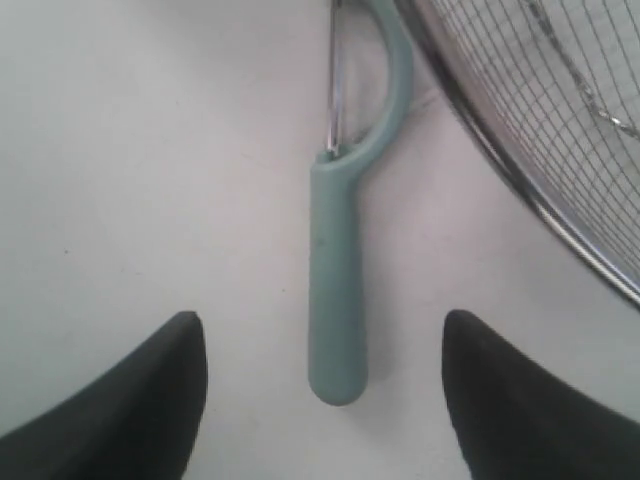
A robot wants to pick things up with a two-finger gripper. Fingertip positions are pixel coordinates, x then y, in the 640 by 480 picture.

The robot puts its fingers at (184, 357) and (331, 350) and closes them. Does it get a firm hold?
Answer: No

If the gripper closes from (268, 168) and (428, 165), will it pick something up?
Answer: No

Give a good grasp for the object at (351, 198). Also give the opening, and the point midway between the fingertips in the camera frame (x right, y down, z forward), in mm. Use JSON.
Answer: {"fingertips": [[261, 304], [414, 307]], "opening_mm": 61, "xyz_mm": [7, 35, 197]}

